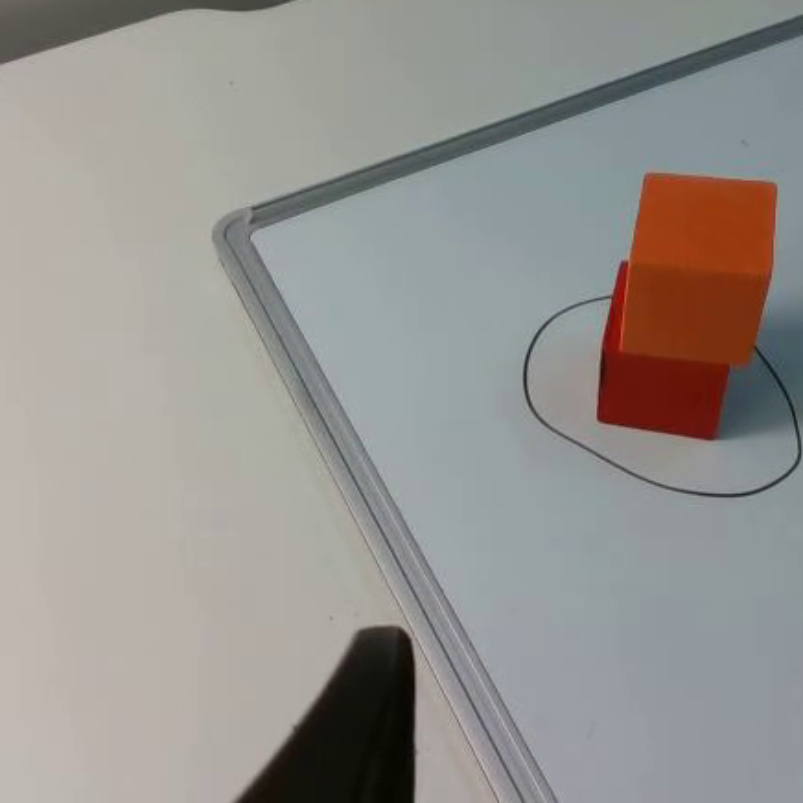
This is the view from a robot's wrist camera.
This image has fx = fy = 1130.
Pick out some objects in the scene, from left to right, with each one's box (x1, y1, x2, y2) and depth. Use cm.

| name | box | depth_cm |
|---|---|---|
| red cube | [597, 262, 729, 440] | 45.5 |
| orange cube | [623, 173, 777, 365] | 39.8 |

